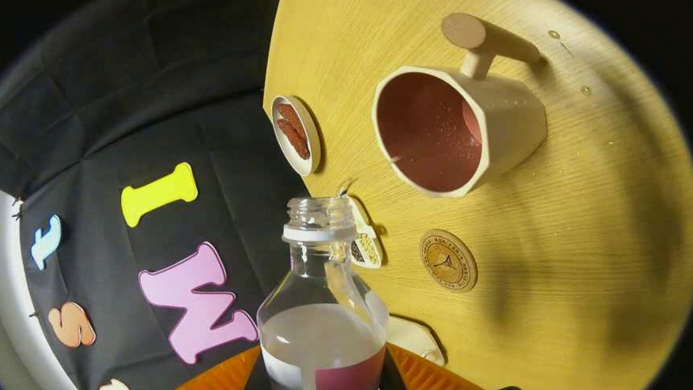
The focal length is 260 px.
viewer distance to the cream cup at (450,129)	213 millimeters
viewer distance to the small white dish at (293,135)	601 millimeters
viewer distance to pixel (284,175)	787 millimeters
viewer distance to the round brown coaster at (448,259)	336 millimeters
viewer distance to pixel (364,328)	91 millimeters
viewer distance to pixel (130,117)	690 millimeters
